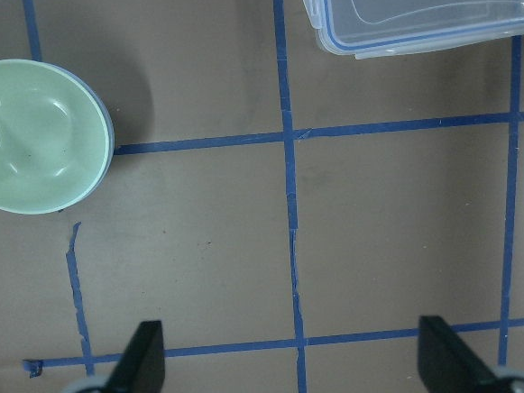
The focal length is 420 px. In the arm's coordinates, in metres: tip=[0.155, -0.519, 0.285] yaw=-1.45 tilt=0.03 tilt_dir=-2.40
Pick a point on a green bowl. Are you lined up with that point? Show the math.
Green bowl: at (40, 129)
Spot straight below the gripper: (264, 194)
Error right in the image ≈ -0.221 m
Error up in the image ≈ 0.074 m
Image right, in the arm's axes = (cos(yaw), sin(yaw)) = (cos(-1.45), sin(-1.45)) = (0.121, -0.993)
Image up, in the arm's axes = (-sin(yaw), cos(yaw)) = (0.993, 0.121)
Move = error right * image right + error up * image up = -0.221 * (0.121, -0.993) + 0.074 * (0.993, 0.121) = (0.047, 0.228) m
Goal = tip + move = (0.155, -0.519) + (0.047, 0.228) = (0.202, -0.291) m
Length of the move = sqrt(0.047^2 + 0.228^2) = 0.233 m
Lined up (within 0.02 m)? 0.233 >= 0.02, so no
